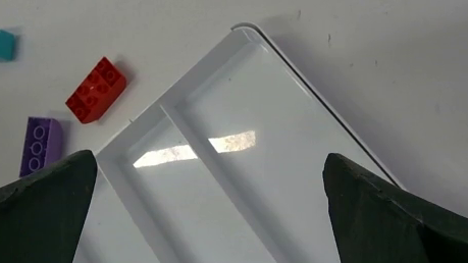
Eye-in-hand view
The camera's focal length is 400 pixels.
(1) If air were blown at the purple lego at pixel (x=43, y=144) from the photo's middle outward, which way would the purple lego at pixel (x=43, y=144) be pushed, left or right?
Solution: left
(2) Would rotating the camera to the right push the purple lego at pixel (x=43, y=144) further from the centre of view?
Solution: yes
